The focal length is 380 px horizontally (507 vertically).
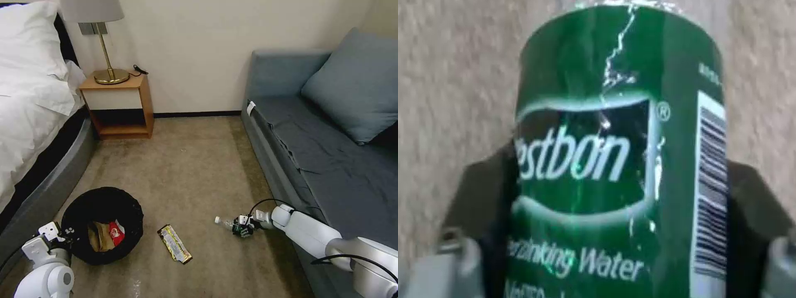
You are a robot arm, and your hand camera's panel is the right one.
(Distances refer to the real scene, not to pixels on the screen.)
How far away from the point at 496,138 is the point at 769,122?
110mm

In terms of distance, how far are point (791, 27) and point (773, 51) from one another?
0.043ft

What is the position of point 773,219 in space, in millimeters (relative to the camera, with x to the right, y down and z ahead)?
(42, 13, 94)

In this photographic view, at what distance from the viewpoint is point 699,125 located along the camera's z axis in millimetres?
94

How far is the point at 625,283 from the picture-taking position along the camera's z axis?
81mm

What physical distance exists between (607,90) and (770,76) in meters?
0.103

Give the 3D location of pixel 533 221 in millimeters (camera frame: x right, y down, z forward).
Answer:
(-15, 13, 90)

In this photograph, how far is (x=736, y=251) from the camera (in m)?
0.096

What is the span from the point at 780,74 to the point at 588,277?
12.3cm

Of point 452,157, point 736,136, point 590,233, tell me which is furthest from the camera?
point 736,136

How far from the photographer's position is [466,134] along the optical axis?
125mm

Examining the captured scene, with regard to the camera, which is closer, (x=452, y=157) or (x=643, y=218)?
(x=643, y=218)

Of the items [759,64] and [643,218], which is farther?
[759,64]

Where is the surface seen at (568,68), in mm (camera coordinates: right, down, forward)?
(-7, -15, 93)

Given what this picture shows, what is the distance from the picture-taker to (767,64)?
6.44 inches

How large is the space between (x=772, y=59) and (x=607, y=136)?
108 millimetres

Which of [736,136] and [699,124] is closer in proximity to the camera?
[699,124]

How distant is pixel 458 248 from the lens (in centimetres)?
8.1

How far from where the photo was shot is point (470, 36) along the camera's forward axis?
12.9 centimetres

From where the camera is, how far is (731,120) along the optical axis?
0.156m

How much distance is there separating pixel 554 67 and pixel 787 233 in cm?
6.2

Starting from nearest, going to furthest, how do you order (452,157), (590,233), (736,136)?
1. (590,233)
2. (452,157)
3. (736,136)

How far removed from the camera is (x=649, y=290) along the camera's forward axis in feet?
0.267
